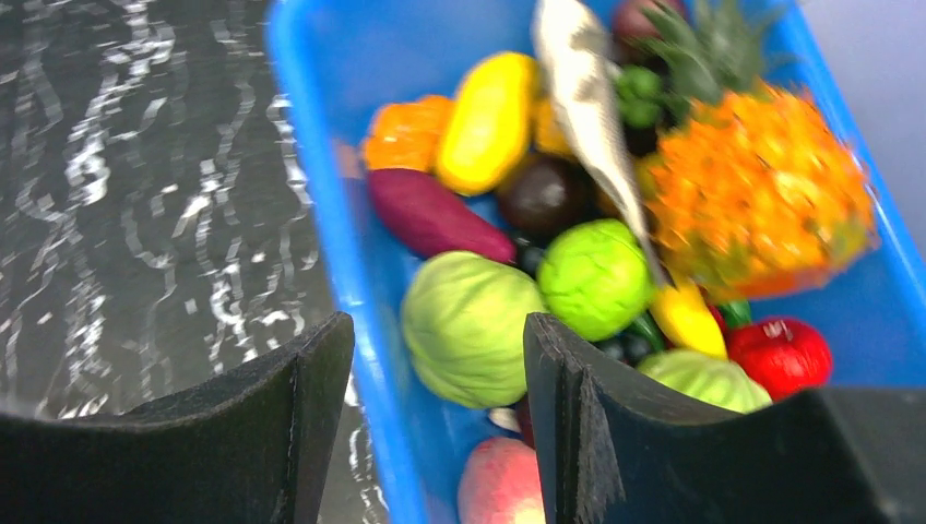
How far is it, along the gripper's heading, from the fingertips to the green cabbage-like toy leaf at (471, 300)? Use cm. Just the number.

7.2

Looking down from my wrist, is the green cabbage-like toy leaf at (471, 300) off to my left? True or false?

False.

